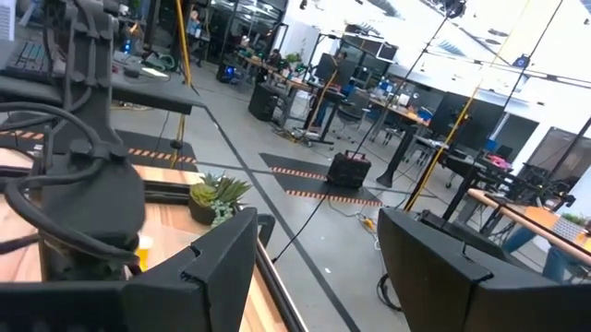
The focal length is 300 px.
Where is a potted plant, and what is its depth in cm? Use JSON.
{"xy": [216, 194], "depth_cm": 69.7}
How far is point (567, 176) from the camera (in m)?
2.883
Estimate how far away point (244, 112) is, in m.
5.254
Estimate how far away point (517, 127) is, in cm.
440.7
